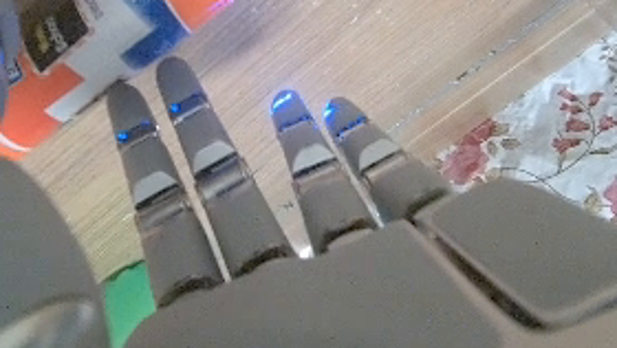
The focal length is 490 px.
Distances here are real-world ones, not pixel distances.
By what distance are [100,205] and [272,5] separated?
0.145 metres

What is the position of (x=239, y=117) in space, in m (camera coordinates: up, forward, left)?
(0.030, 0.274, 0.040)

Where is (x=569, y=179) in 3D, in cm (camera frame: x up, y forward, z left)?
(-0.3, 63.2, -30.9)

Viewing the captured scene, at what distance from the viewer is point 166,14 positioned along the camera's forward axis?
0.437 feet

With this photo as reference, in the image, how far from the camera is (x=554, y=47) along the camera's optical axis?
0.555 metres

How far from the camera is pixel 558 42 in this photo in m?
0.548

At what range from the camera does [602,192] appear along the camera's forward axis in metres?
0.615

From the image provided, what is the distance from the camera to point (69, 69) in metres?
0.132

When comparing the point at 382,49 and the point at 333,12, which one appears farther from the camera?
the point at 382,49

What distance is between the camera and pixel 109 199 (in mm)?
267

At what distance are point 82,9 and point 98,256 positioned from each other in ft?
0.754

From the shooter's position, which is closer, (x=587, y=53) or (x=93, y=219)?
(x=93, y=219)

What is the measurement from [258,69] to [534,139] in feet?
1.708

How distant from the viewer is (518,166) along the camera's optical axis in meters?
0.658

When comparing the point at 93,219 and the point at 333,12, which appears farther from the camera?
the point at 93,219

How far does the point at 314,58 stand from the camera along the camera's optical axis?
265 mm

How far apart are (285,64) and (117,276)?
215mm

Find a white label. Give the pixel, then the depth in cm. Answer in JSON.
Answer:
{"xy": [111, 16], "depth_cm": 13.0}
